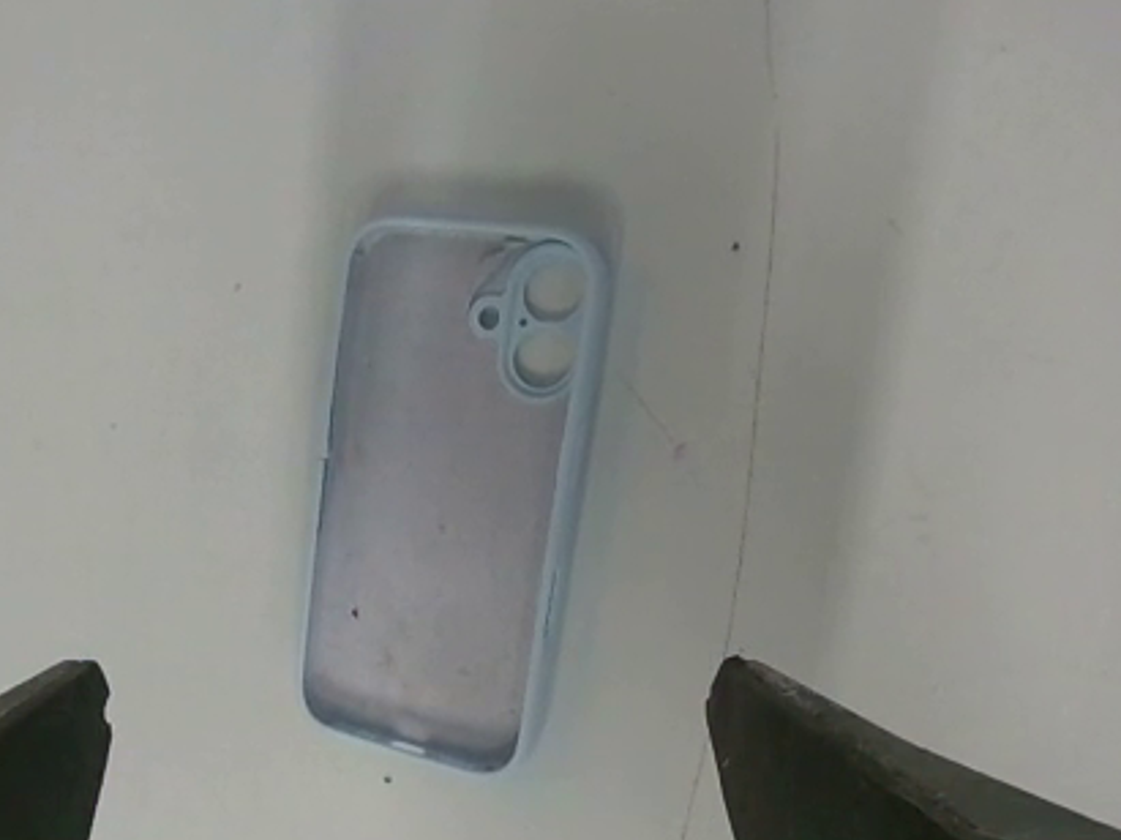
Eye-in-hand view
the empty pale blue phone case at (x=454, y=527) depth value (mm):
304
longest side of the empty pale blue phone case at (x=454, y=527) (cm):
15
